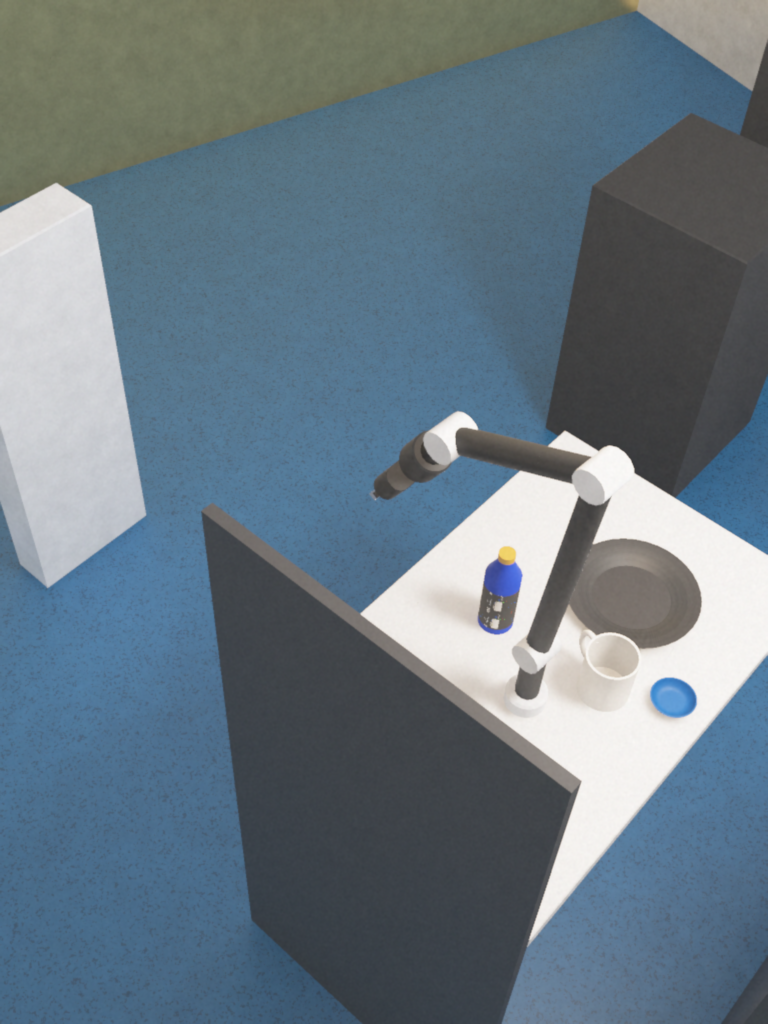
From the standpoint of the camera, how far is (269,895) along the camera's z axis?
243.5cm

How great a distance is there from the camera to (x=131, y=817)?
278.8 centimetres

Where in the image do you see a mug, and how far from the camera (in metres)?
[610, 663], 2.095 metres

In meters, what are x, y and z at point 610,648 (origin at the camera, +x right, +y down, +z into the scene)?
(0.380, 0.229, 2.063)

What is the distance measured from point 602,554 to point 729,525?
128.0 centimetres

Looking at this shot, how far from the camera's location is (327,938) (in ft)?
7.651

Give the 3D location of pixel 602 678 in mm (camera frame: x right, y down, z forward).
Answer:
(352, 269, 1985)

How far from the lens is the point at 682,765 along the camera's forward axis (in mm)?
2921

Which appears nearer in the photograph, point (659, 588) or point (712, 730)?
point (659, 588)

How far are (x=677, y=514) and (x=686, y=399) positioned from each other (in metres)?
0.904

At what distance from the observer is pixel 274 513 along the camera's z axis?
11.081 ft

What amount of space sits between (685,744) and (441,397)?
72.77 inches

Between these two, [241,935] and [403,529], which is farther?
[403,529]

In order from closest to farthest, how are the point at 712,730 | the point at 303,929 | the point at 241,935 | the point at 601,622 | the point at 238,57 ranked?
the point at 601,622, the point at 303,929, the point at 241,935, the point at 712,730, the point at 238,57

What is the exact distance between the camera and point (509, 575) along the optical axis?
203.6 centimetres

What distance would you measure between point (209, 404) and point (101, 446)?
64.4 cm

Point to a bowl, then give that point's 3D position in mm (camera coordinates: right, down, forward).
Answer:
(673,697), at (488, 312, 2073)

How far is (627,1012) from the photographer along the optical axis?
2.548 metres

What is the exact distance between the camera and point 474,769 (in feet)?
4.883
